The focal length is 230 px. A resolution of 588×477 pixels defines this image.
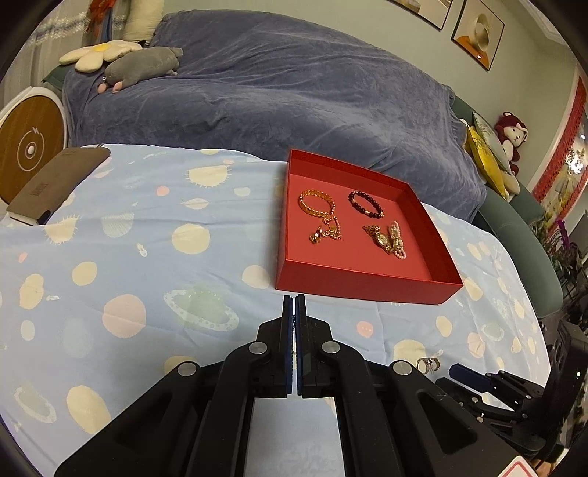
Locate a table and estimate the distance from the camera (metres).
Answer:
(121, 235), 0.208 metres

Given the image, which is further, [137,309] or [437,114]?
[437,114]

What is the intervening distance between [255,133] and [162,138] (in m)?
0.362

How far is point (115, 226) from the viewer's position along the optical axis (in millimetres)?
211

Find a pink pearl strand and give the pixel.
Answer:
[398, 242]

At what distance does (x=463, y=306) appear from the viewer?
0.288m

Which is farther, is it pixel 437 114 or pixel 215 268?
pixel 437 114

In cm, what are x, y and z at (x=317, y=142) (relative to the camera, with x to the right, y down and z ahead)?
(8.0, -38.0, 76.4)

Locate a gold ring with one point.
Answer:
(315, 236)

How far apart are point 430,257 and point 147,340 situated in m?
0.379

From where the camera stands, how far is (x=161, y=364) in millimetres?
144

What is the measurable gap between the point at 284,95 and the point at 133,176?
77.9 cm

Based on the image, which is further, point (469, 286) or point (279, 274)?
point (469, 286)

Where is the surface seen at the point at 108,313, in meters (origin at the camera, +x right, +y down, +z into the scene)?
(-0.173, 0.062, 0.152)

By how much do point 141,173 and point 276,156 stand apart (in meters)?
0.563

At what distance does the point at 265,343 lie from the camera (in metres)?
0.085

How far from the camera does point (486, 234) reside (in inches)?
20.62

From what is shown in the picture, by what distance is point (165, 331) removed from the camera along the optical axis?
0.164m

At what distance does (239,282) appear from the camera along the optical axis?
22.1cm

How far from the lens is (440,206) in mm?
934
